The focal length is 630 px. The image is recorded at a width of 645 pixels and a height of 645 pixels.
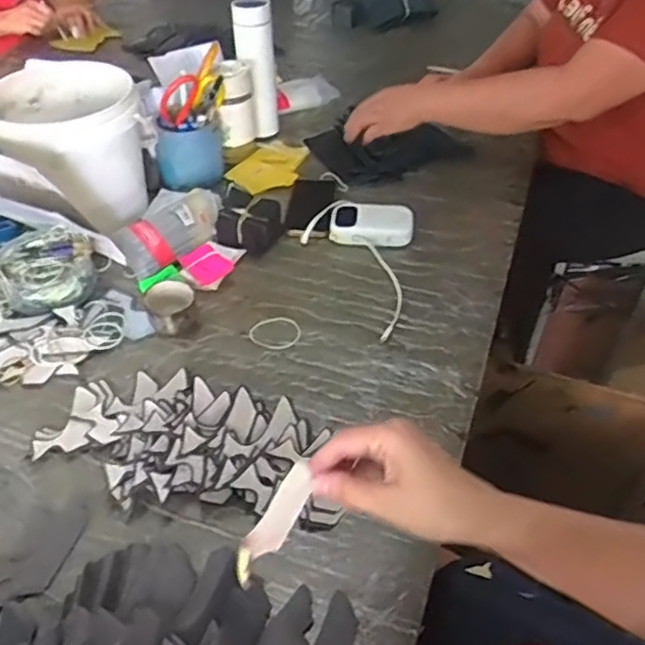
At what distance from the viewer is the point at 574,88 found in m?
0.997

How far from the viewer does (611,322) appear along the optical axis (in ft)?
4.753

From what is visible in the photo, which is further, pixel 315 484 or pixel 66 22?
pixel 66 22

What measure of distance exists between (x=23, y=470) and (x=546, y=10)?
112.6 cm

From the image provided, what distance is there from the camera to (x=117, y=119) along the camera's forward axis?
0.895 metres

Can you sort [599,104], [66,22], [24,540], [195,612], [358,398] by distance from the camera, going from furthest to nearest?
[66,22] > [599,104] > [358,398] > [24,540] > [195,612]

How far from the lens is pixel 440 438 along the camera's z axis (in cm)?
68.1

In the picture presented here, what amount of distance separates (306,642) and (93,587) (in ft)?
0.627

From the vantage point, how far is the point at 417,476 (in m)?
0.416

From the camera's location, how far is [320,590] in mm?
558

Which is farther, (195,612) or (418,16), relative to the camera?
(418,16)

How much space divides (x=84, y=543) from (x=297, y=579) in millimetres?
208

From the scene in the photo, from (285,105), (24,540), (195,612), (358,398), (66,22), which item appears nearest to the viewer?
(195,612)

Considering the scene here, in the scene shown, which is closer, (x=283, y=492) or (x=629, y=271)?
(x=283, y=492)

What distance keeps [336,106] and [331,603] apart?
3.162 feet

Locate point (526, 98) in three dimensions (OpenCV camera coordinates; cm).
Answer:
(33.5, -36.8, 105.2)

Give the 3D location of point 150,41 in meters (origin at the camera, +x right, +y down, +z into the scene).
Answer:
(-0.411, -0.671, 1.499)

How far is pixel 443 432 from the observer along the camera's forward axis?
0.684 metres

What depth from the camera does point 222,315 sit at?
0.820 metres

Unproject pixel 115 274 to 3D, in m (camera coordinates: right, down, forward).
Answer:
(-0.297, -0.068, 0.896)

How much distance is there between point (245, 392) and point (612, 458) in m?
0.583

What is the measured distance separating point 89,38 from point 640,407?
1424 millimetres

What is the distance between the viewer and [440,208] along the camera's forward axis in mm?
1001
